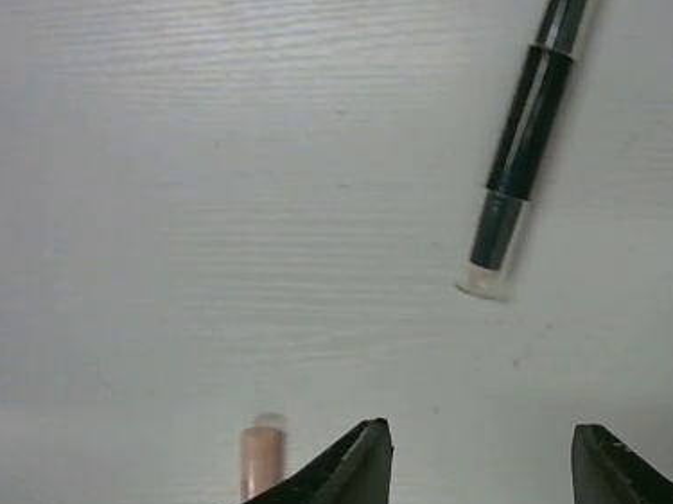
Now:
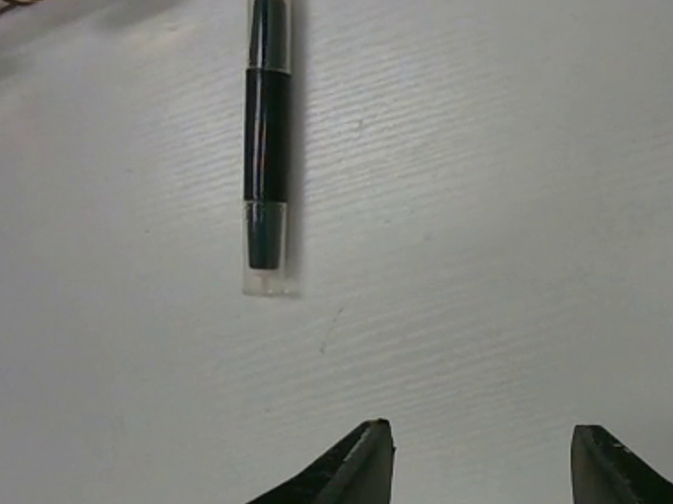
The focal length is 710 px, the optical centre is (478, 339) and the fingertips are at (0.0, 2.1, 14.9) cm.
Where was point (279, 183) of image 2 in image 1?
[530, 176]
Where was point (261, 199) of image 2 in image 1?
[504, 192]
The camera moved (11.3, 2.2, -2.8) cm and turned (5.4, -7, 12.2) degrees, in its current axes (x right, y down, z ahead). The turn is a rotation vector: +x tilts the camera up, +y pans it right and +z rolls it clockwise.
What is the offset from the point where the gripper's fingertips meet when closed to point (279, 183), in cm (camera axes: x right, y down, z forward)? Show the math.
In image 1: (530, 176)
Lens distortion: small
Corrected for the turn = (530, 176) rotated by (-5.4, 7, -12.2) degrees = (587, 227)
Parallax in x = 587 - 279 = 308 px
Pixels from centre = 587 - 478 = 109 px
Depth = (focal length · move right - pixels from centre · move ahead) / parallax = (710 · 11.3 - 109 · (-2.8)) / 308 = (8023 - (-305.2)) / 308 = 8328.2 / 308 = 27.0 cm
Right of the camera = (x - centre x) · depth / focal length = (279 - 478) · 27.0 / 710 = -7.6 cm
Down from the camera = (y - centre y) · depth / focal length = (183 - 339) · 27.0 / 710 = -5.9 cm
From the fingertips = (right, down, depth) - fingertips = (-7.6, -5.9, 27.0) - (0.0, 2.1, 14.9) = (-7.6, -8.0, 12.1) cm
Between the fingers? no
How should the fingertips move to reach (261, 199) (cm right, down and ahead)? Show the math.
In image 1: (504, 192)
Lens distortion: small
Corrected for the turn = (504, 192) rotated by (-5.4, 7, -12.2) degrees = (565, 248)
Parallax in x = 565 - 261 = 304 px
Pixels from centre = 565 - 478 = 87 px
Depth = (focal length · move right - pixels from centre · move ahead) / parallax = (710 · 11.3 - 87 · (-2.8)) / 304 = (8023 - (-243.6)) / 304 = 8266.6 / 304 = 27.2 cm
Right of the camera = (x - centre x) · depth / focal length = (261 - 478) · 27.2 / 710 = -8.3 cm
Down from the camera = (y - centre y) · depth / focal length = (199 - 339) · 27.2 / 710 = -5.4 cm
From the fingertips = (right, down, depth) - fingertips = (-8.3, -5.4, 27.2) - (0.0, 2.1, 14.9) = (-8.3, -7.5, 12.3) cm
Between the fingers? no
